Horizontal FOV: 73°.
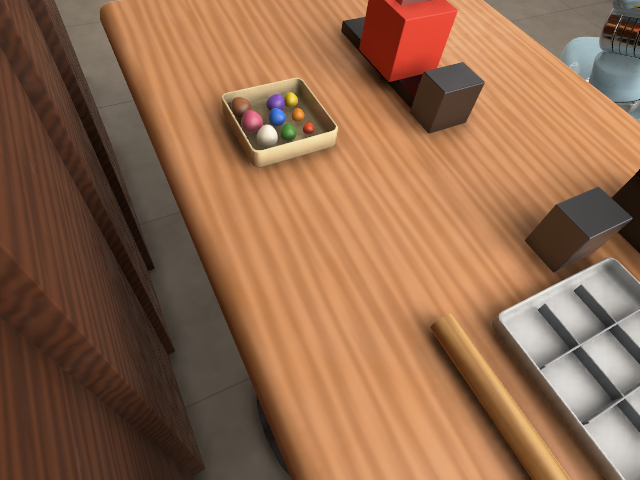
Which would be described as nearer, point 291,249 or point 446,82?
point 291,249

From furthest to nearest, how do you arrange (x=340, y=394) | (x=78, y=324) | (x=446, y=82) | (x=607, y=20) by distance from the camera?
(x=607, y=20) → (x=446, y=82) → (x=340, y=394) → (x=78, y=324)

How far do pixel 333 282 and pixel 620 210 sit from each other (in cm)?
32.1

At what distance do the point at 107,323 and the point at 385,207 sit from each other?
337 mm

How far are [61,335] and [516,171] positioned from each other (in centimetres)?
55.8

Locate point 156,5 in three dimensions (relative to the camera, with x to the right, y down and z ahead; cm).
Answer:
(-27.9, -40.0, 73.1)

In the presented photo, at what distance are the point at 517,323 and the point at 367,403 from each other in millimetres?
185

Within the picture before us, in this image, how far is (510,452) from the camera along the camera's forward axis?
1.243 ft

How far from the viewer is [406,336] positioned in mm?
432

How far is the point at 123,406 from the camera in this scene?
48.2 centimetres

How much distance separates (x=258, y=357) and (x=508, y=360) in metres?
0.248

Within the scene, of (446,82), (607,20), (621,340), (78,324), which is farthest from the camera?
(607,20)

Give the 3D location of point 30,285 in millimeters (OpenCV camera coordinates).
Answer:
(-179, 28, 266)

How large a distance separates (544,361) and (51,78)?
2.236ft

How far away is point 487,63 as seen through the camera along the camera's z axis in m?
0.733

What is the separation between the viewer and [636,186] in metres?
0.501

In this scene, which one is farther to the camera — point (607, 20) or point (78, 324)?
point (607, 20)

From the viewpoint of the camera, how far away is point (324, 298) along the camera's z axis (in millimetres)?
447

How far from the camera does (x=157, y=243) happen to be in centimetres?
132.4

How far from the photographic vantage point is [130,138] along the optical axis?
1.565 meters

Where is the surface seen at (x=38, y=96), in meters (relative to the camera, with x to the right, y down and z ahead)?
(-0.312, -0.159, 0.475)

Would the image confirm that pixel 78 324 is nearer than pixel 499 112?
Yes

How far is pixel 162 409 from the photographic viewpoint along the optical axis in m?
0.628
